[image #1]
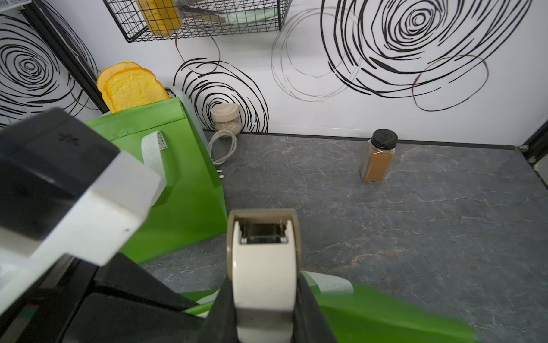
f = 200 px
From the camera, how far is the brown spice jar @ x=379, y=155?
about 400 mm

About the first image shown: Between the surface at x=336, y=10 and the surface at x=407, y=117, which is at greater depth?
the surface at x=407, y=117

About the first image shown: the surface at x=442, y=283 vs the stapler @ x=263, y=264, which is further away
the surface at x=442, y=283

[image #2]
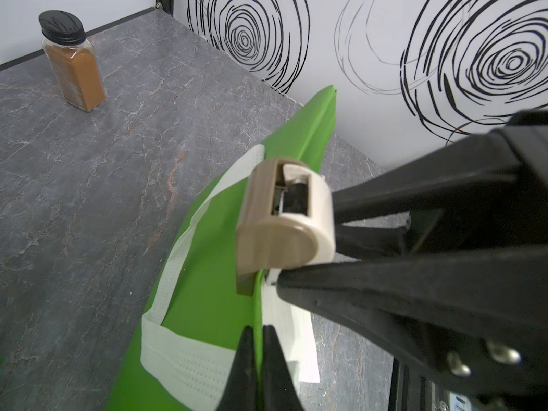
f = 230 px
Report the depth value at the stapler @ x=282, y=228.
about 68 mm

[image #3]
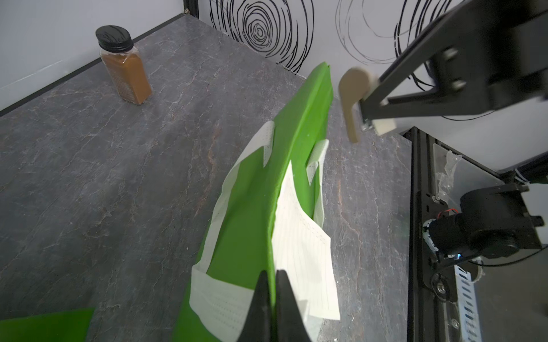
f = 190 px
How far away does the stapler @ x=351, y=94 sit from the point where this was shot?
about 176 mm

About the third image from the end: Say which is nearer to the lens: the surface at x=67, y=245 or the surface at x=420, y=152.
the surface at x=67, y=245

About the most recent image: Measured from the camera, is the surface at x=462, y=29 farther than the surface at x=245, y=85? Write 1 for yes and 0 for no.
0

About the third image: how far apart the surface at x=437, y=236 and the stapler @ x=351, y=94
about 350 mm

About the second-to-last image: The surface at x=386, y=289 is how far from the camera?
about 69 mm

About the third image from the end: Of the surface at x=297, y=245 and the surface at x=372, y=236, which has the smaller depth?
the surface at x=297, y=245

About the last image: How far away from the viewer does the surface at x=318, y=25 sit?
about 479 mm

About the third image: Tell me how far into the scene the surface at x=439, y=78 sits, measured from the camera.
about 144 mm

